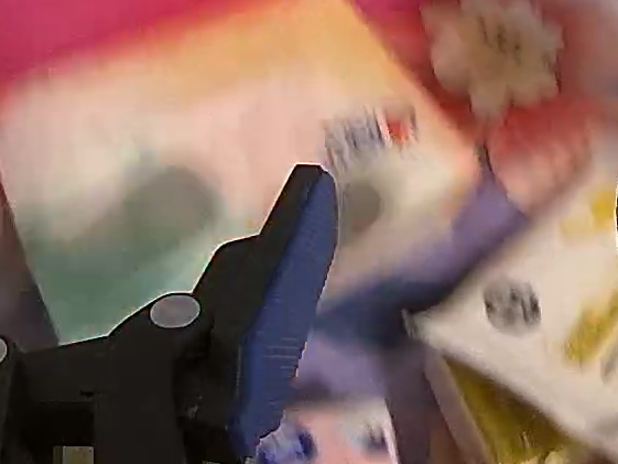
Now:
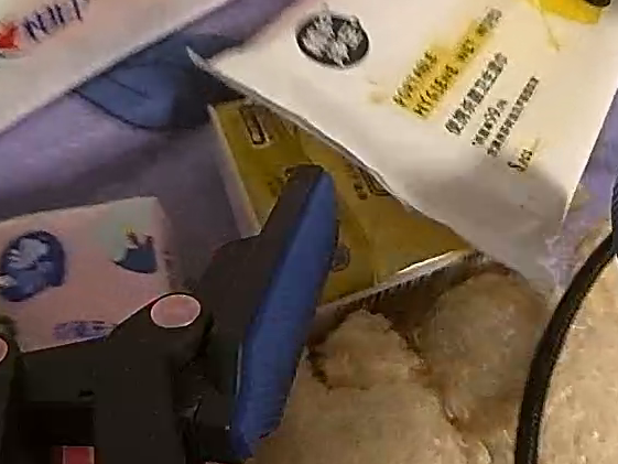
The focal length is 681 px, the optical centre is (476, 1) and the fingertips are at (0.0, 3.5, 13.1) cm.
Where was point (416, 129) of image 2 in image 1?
[579, 377]
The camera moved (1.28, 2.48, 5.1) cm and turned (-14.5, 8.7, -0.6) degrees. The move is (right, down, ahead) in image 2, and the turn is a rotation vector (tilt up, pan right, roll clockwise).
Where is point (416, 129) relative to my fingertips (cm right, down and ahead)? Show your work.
Match in image 1: (579, 377)
Lens distortion: too large to triangulate
Depth ≈ 13.6 cm
Right of the camera = (x − centre x) × depth ÷ focal length = (416 − 476) × 13.6 ÷ 681 = -1.2 cm
Down from the camera = (y − centre y) × depth ÷ focal length = (129 − 1) × 13.6 ÷ 681 = 2.6 cm
From the fingertips = (right, down, depth) − fingertips = (-1.2, 2.6, 13.6) − (0.0, 3.5, 13.1) = (-1.2, -0.9, 0.5) cm
Between the fingers? maybe
